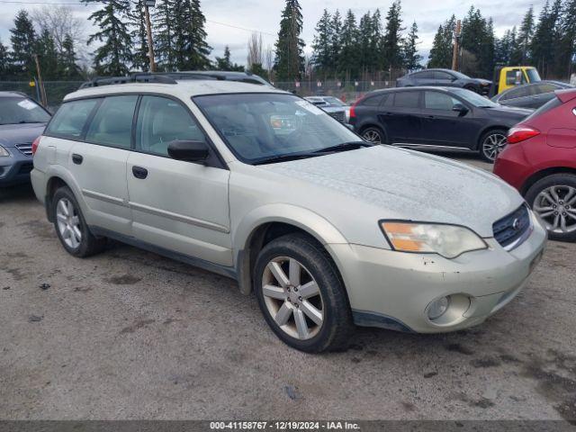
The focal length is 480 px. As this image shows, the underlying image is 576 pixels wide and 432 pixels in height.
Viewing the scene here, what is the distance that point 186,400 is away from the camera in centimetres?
257

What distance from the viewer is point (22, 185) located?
27.9ft

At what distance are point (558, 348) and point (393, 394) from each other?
1.17 meters

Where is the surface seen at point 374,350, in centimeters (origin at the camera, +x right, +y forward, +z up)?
(55, 301, -85)

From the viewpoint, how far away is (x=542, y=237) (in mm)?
3117

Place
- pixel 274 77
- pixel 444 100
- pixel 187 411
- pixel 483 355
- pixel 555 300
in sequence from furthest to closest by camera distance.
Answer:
pixel 274 77 > pixel 444 100 > pixel 555 300 > pixel 483 355 > pixel 187 411

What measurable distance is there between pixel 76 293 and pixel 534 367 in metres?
3.40

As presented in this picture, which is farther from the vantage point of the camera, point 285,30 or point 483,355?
point 285,30

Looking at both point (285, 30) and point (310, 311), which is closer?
point (310, 311)

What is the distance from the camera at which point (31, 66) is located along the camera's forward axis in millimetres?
56906

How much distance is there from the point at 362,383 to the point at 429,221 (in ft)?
3.22

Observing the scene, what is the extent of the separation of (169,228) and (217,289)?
0.70m

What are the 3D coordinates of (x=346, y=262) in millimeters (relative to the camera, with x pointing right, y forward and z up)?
(317, 2600, -253)

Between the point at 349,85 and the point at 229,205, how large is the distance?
4544 centimetres

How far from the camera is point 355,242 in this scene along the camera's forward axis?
102 inches

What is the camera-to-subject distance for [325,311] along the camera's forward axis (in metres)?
2.75

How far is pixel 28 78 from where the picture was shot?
2015 inches

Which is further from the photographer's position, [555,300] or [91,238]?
[91,238]

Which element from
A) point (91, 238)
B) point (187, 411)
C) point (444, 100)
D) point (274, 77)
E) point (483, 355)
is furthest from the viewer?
point (274, 77)

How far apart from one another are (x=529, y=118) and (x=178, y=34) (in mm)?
46549

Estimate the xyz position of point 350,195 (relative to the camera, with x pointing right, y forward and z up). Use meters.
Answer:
(0.36, 2.71, 0.12)

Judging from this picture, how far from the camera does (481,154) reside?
942cm

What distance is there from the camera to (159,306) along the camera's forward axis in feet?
12.1
